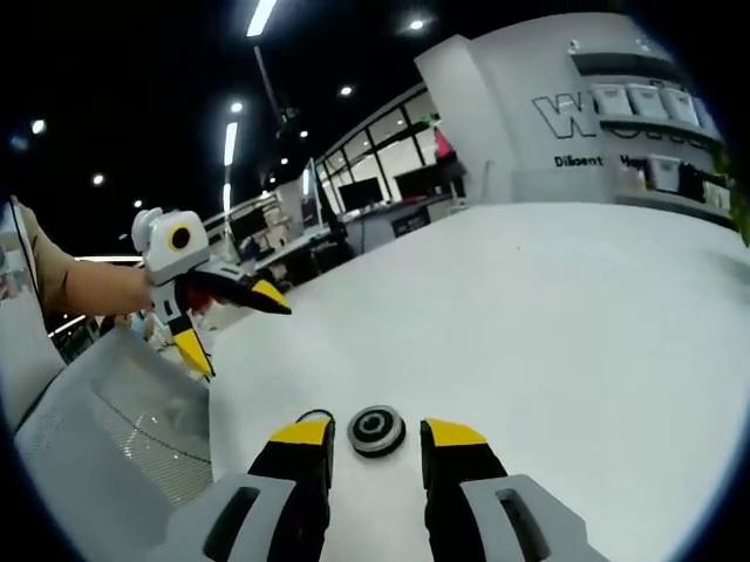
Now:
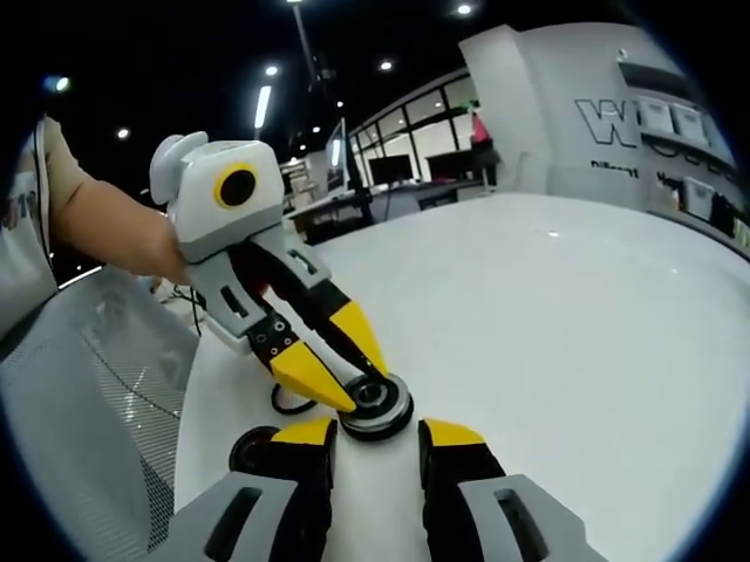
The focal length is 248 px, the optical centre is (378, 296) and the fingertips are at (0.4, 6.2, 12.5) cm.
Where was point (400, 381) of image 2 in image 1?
[394, 408]
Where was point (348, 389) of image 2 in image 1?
[355, 420]
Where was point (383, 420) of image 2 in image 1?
[383, 441]
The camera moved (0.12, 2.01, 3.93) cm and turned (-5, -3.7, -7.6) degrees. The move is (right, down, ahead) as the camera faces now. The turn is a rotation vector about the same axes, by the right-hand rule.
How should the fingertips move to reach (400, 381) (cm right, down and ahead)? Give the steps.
Match in image 1: (394, 408)
Lens distortion: small
Corrected for the turn = (394, 408) rotated by (5, 3.7, 7.6) degrees = (396, 385)
Shift in x = 396 - 400 = -4 px, too small to triangulate
Depth ≈ 13.5 cm
Right of the camera ≈ 1.2 cm
Down from the camera ≈ 4.8 cm
From the fingertips = (right, down, depth) - fingertips = (1.2, 4.8, 13.5) - (0.4, 6.2, 12.5) = (0.8, -1.4, 1.0) cm
Between the fingers? maybe
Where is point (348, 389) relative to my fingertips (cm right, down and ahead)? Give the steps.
Match in image 1: (355, 420)
Lens distortion: too large to triangulate
Depth ≈ 13.5 cm
Right of the camera ≈ -1.7 cm
Down from the camera ≈ 5.3 cm
From the fingertips = (right, down, depth) - fingertips = (-1.7, 5.3, 13.5) - (0.4, 6.2, 12.5) = (-2.1, -0.9, 1.0) cm
Between the fingers? maybe
